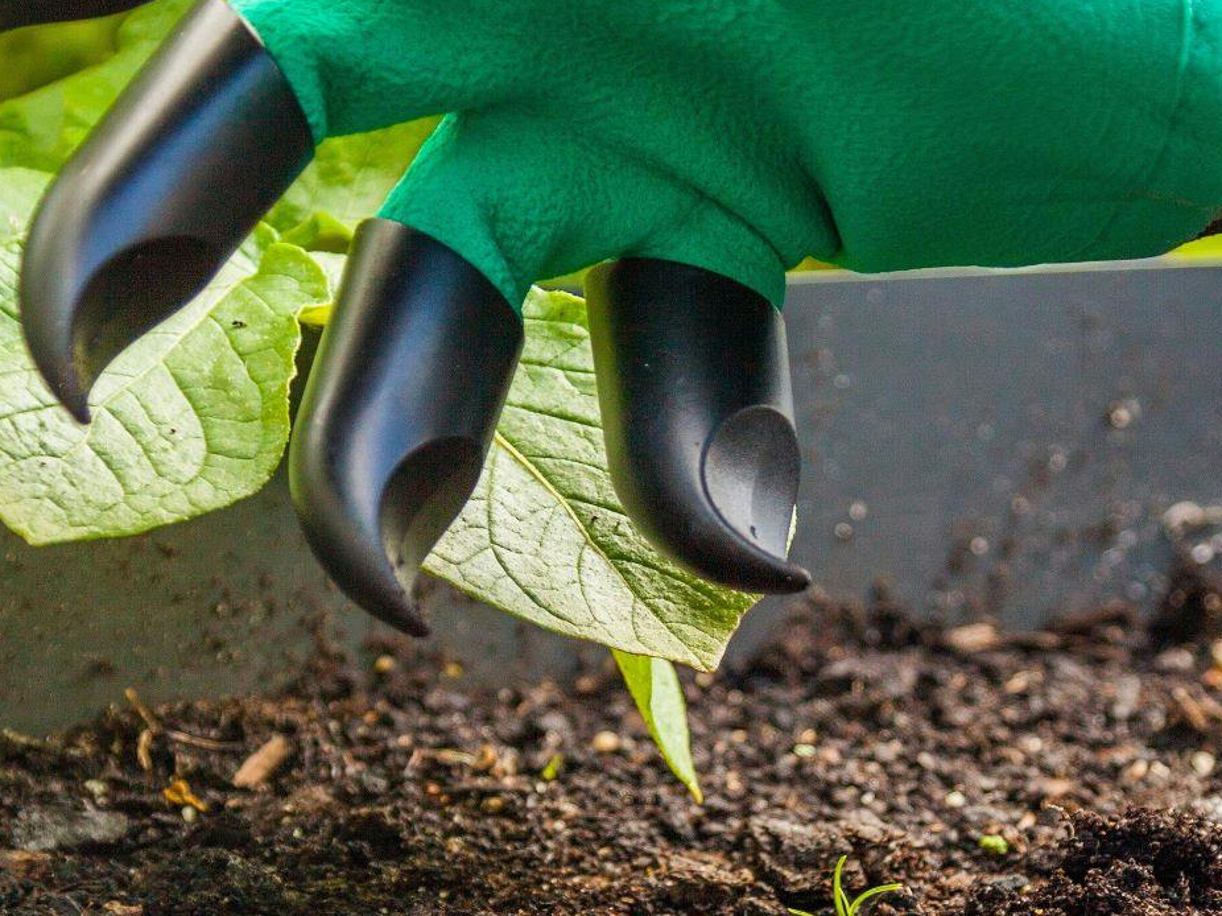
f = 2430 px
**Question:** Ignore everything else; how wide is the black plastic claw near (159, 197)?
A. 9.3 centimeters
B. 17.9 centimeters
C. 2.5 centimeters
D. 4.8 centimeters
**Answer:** C

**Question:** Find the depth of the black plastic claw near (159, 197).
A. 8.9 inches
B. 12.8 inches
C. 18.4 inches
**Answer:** B

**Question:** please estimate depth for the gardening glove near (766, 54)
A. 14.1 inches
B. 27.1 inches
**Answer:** A

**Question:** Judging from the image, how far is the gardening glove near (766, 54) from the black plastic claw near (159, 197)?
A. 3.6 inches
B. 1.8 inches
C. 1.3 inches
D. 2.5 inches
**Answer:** A

